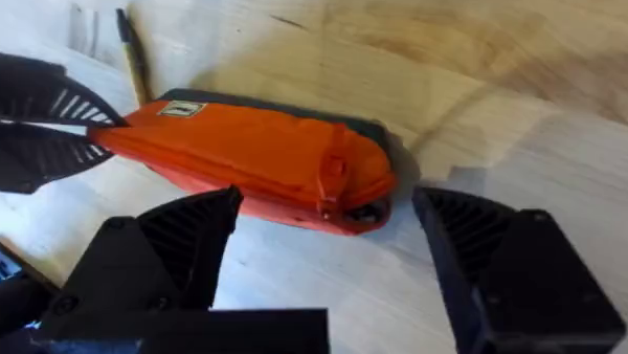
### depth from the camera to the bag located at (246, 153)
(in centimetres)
23.8 cm

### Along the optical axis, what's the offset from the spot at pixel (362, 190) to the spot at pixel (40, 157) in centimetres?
3.8 cm

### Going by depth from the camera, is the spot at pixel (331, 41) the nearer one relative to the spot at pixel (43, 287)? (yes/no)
yes

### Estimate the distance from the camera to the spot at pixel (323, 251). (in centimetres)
31.5 cm

